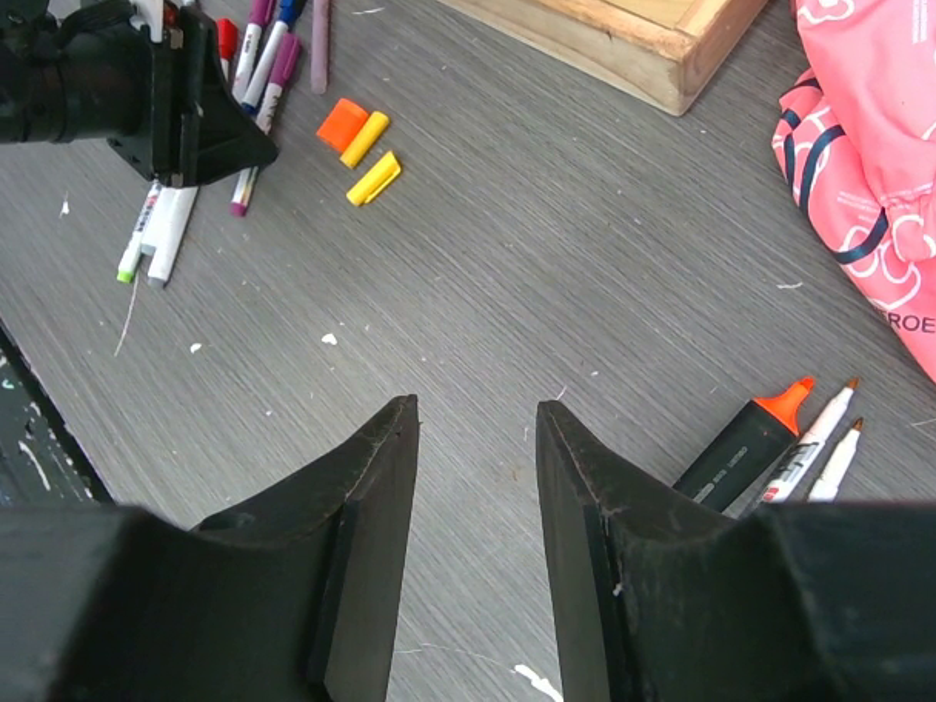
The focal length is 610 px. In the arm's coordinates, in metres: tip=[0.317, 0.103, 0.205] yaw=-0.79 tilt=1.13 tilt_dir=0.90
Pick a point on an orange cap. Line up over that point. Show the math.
Orange cap: pixel (785, 405)
Spot straight below the gripper: (570, 453)
Error right in the image ≈ 0.109 m
Error up in the image ≈ 0.020 m
Image right, in the arm's axes = (cos(yaw), sin(yaw)) = (cos(-0.79), sin(-0.79)) = (0.704, -0.710)
Image up, in the arm's axes = (-sin(yaw), cos(yaw)) = (0.710, 0.704)
Move = error right × image right + error up × image up = 0.109 × (0.704, -0.710) + 0.020 × (0.710, 0.704) = (0.091, -0.063) m
New position = tip + move = (0.317, 0.103) + (0.091, -0.063) = (0.408, 0.040) m
Distance to move = √(0.091² + (-0.063)²) = 0.111 m
Already lined up (within 0.02 m)? 0.111 ≥ 0.02, so no
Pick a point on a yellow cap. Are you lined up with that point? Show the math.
Yellow cap: pixel (388, 170)
Spot straight below the gripper: (570, 453)
Error right in the image ≈ -0.109 m
Error up in the image ≈ 0.183 m
Image right, in the arm's axes = (cos(yaw), sin(yaw)) = (cos(-0.79), sin(-0.79)) = (0.704, -0.710)
Image up, in the arm's axes = (-sin(yaw), cos(yaw)) = (0.710, 0.704)
Move = error right × image right + error up × image up = -0.109 × (0.704, -0.710) + 0.183 × (0.710, 0.704) = (0.053, 0.206) m
New position = tip + move = (0.317, 0.103) + (0.053, 0.206) = (0.370, 0.309) m
Distance to move = √(0.053² + 0.206²) = 0.213 m
Lined up (within 0.02 m)? 0.213 ≥ 0.02, so no
